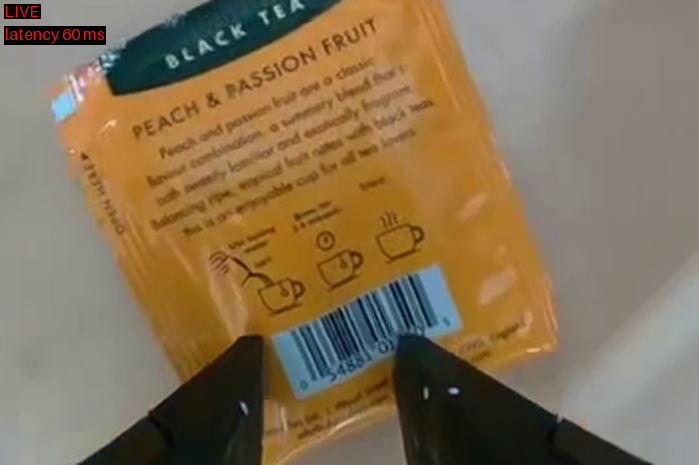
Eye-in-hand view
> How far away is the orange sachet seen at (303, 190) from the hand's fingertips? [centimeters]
3.8 centimeters.
